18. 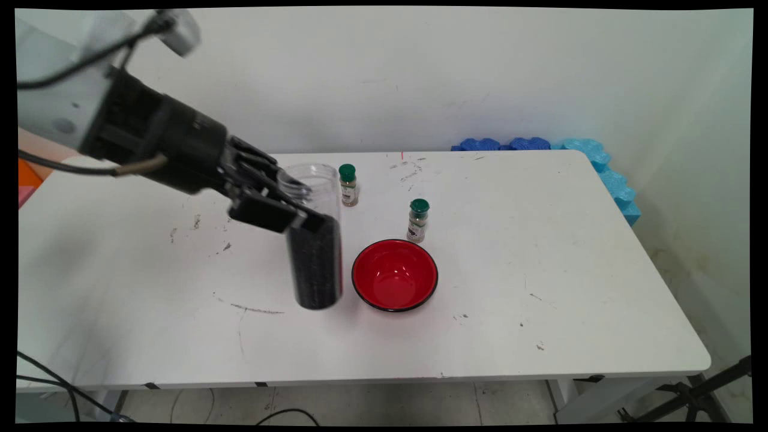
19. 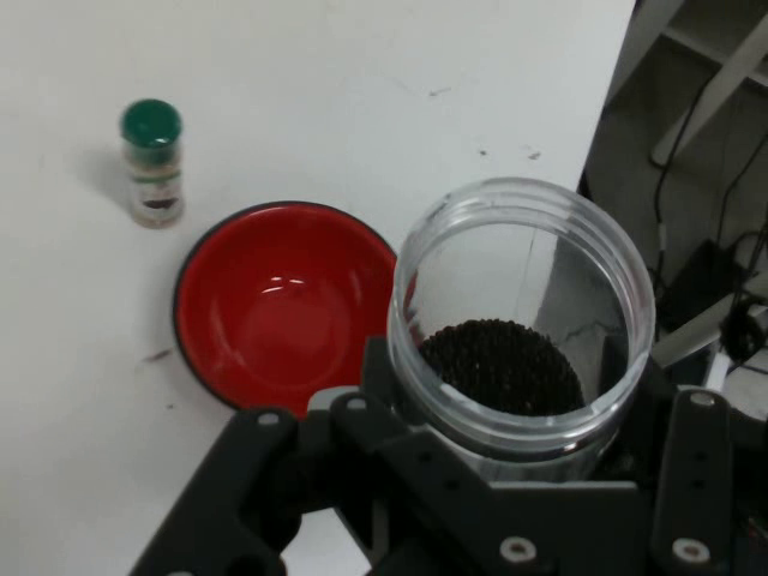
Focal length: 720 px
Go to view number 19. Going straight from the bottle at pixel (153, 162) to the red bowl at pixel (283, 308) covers 13.2 centimetres.
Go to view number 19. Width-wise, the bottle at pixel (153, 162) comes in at 3.5 centimetres.
